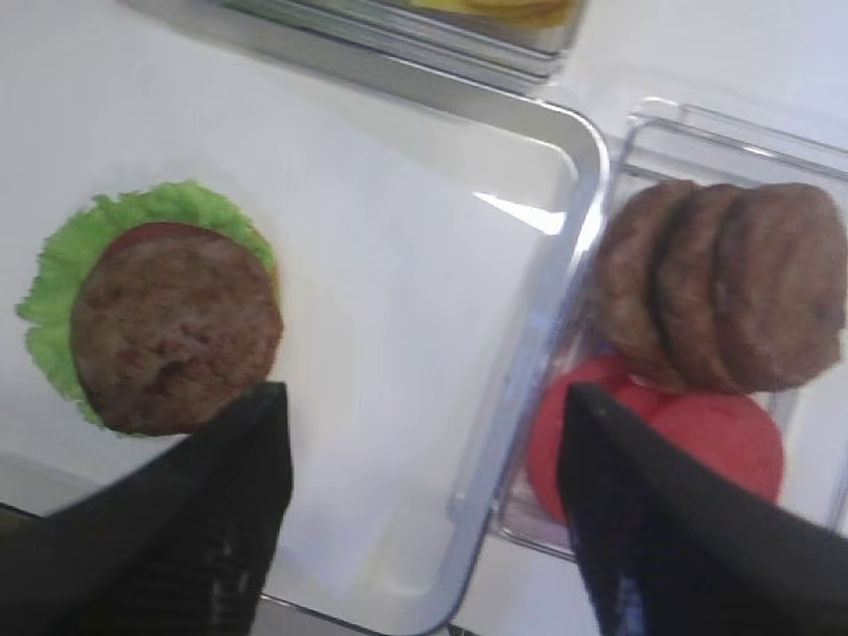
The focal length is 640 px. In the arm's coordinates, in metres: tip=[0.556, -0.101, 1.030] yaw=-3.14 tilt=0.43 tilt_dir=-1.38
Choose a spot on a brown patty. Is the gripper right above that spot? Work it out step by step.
Brown patty: at (178, 325)
Spot straight below the gripper: (457, 365)
Gap right in the picture ≈ -0.121 m
Gap up in the picture ≈ 0.019 m
Picture right, in the arm's axes = (cos(yaw), sin(yaw)) = (cos(-3.14), sin(-3.14)) = (-1.000, -0.002)
Picture up, in the arm's axes = (-sin(yaw), cos(yaw)) = (0.002, -1.000)
Move = gap right * picture right + gap up * picture up = -0.121 * (-1.000, -0.002) + 0.019 * (0.002, -1.000) = (0.121, -0.019) m
Target = tip + move = (0.556, -0.101) + (0.121, -0.019) = (0.677, -0.120) m
Length of the move = sqrt(0.121^2 + (-0.019)^2) = 0.122 m
Lined up (within 0.02 m)? 0.122 >= 0.02, so no
